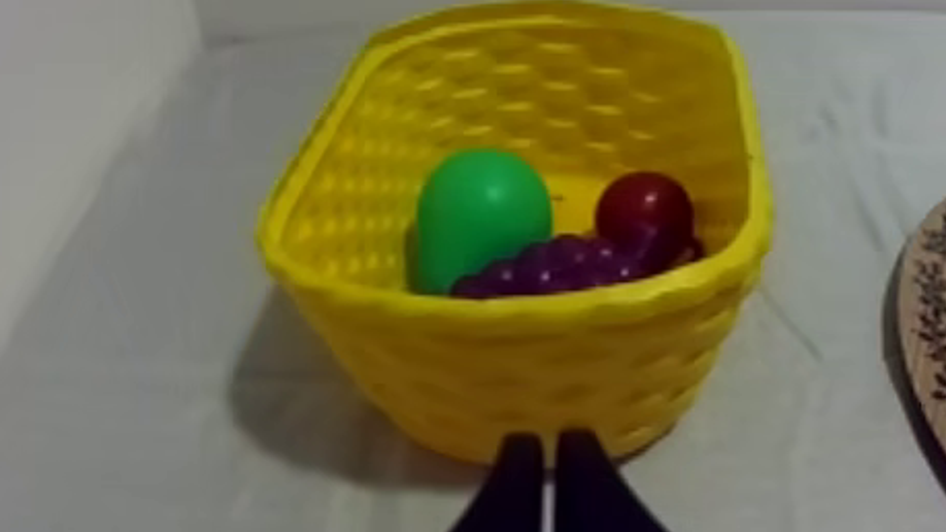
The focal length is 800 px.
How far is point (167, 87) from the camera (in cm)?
65.4
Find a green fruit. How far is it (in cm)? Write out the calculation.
Pixel: (483, 217)
Opposite edges: (417, 241), (538, 175)
Apparent size = √((538 − 417)² + (241 − 175)²) = 138 px
Real size ≈ 6.9 cm
Depth = focal length × real size ÷ apparent size = 800 × 6.9 ÷ 138 = 40.0 cm
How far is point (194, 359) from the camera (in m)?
0.406
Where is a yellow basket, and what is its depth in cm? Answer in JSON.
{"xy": [590, 85], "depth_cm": 43.9}
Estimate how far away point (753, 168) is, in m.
0.296
